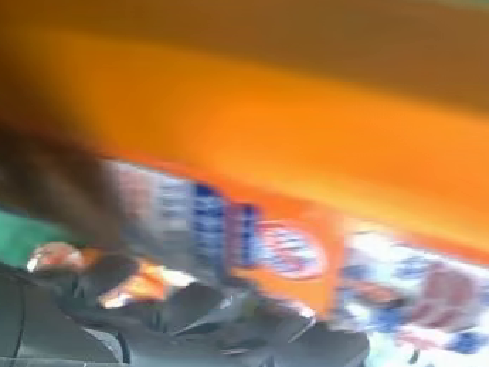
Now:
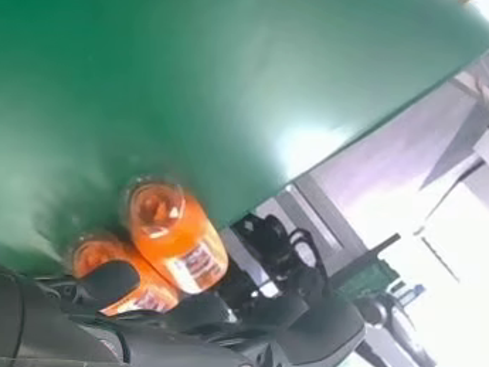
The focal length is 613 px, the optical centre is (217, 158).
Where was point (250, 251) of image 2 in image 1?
hidden
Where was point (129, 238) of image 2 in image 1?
hidden
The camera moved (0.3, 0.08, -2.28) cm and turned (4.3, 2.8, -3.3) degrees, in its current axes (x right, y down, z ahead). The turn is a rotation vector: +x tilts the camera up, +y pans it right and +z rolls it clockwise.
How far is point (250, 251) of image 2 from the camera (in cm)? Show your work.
Match in image 1: hidden, so can't triangulate
Depth ≈ 147.4 cm
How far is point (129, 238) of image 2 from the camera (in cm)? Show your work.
Match in image 1: hidden, so can't triangulate
Depth ≈ 56.4 cm
